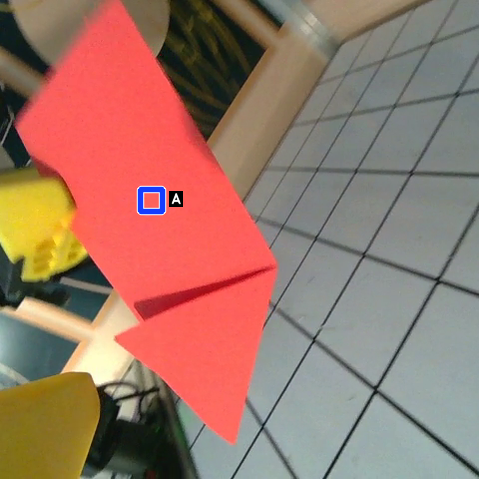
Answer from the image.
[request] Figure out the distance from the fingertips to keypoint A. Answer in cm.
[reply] 9.3 cm.
